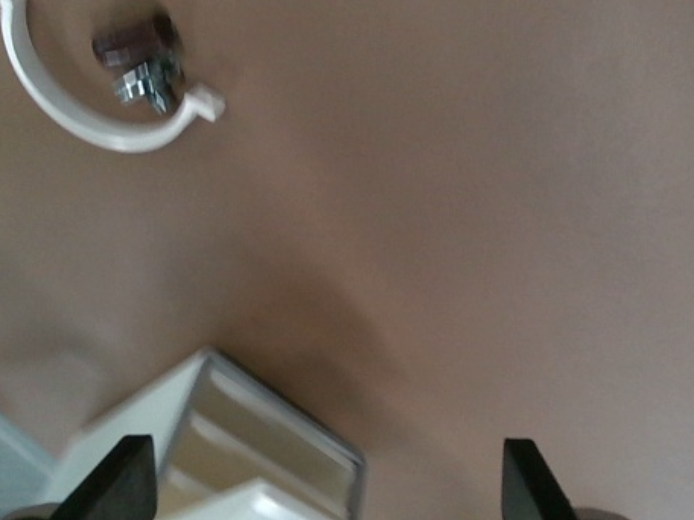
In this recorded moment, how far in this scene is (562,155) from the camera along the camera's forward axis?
472mm

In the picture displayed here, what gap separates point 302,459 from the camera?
2.485 feet

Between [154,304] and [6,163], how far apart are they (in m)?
0.210

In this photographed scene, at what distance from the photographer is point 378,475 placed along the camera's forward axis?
836 millimetres

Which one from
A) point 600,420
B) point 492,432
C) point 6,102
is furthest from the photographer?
point 492,432

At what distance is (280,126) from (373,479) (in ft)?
1.829

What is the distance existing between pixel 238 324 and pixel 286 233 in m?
0.157

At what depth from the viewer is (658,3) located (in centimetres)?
38.7

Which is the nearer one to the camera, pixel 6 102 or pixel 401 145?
pixel 401 145

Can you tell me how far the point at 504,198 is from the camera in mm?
508

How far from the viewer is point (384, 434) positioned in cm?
77.0

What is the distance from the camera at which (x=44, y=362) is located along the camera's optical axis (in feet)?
2.621

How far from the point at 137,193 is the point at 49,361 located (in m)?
0.349

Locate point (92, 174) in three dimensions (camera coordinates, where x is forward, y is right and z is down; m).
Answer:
(0.574, -0.246, -0.083)

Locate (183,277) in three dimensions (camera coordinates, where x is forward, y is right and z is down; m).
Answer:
(0.645, -0.177, 0.019)

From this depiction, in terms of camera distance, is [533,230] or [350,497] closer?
[533,230]

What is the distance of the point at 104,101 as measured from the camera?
518 mm

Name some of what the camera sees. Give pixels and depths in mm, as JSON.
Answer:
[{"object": "cabinet", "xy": [239, 429], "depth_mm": 705}]
